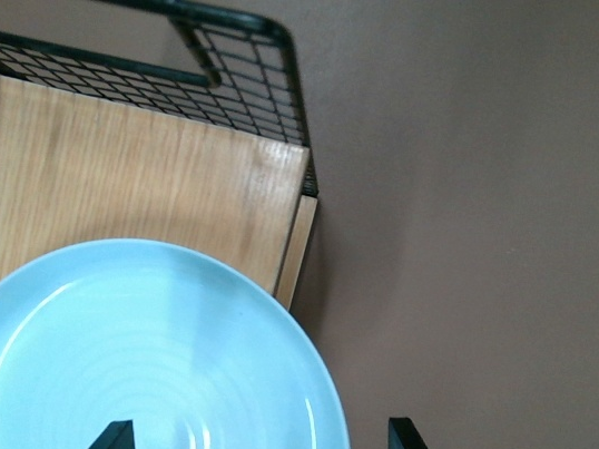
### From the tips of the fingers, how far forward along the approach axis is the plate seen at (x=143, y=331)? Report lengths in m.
0.028 m.

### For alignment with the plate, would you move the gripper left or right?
Left.

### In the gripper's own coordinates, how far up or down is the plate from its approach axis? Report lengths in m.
Up 0.030 m.

